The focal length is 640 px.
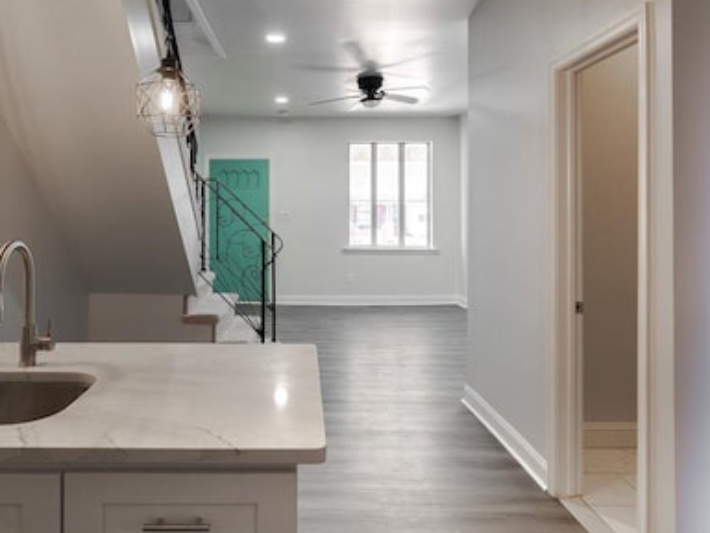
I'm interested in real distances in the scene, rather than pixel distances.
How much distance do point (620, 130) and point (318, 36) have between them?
2.37 metres

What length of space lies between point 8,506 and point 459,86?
6.85 m

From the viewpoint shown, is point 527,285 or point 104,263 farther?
point 104,263

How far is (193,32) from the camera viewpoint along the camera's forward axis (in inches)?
191

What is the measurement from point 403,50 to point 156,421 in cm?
485

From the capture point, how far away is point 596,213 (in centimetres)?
409

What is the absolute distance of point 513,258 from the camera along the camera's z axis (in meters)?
3.73

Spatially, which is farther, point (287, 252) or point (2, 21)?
point (287, 252)

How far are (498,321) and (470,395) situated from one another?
892 millimetres

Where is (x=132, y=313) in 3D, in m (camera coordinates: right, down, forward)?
(-1.74, 0.36, 4.88)

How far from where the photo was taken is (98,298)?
4810 millimetres

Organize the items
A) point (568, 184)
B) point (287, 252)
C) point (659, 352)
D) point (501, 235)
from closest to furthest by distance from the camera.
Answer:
point (659, 352), point (568, 184), point (501, 235), point (287, 252)

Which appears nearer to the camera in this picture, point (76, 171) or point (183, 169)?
point (76, 171)

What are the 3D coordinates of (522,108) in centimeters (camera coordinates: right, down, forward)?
(91, -87, 353)

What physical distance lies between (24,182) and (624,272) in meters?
3.63

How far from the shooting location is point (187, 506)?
1248mm

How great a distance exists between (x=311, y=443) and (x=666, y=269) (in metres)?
1.52

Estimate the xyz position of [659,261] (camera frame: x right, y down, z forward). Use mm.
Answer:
(1028, -24, 2282)

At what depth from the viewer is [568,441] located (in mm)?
3182

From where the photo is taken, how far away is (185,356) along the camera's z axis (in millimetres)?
1945

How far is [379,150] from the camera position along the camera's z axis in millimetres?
9693

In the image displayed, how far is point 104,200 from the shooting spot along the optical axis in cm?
380

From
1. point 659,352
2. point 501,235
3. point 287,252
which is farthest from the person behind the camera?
point 287,252
